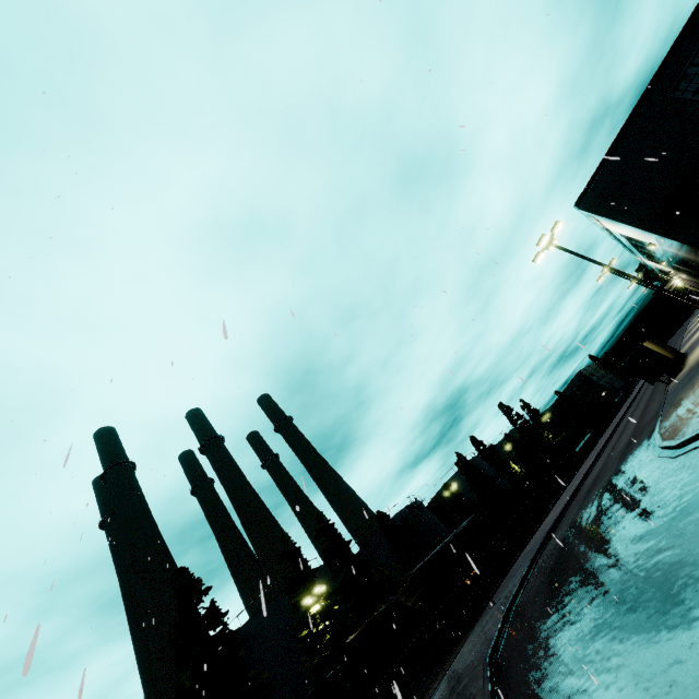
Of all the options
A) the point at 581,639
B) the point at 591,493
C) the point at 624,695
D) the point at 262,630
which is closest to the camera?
the point at 624,695

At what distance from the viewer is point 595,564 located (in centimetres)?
1244

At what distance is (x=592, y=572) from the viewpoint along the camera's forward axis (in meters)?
12.0

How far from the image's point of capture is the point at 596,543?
14.3 metres

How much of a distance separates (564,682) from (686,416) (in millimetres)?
13875

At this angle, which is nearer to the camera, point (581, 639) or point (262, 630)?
point (581, 639)

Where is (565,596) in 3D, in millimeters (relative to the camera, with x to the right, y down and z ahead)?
(7811, 8958, 12656)

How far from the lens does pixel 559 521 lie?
2727cm

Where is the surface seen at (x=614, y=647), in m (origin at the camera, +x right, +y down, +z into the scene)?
(5.51, 6.19, 7.27)

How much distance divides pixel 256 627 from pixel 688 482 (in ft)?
126

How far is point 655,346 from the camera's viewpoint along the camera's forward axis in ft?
112

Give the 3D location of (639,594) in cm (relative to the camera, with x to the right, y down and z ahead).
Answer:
(665, 562, 802)

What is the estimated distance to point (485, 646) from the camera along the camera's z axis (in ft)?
53.5

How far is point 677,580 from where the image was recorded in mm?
7082

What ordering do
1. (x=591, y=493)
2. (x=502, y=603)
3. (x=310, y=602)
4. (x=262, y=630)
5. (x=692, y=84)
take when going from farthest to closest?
(x=262, y=630)
(x=310, y=602)
(x=591, y=493)
(x=502, y=603)
(x=692, y=84)

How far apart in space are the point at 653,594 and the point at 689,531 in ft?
6.28

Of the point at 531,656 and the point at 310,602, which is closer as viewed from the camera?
the point at 531,656

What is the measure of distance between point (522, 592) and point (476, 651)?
4.55 m

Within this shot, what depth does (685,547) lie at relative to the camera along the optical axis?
781cm

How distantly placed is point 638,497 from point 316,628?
27.6 m

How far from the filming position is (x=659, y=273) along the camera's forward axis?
4478 centimetres

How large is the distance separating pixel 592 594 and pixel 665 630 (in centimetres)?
521

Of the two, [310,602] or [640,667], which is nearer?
[640,667]
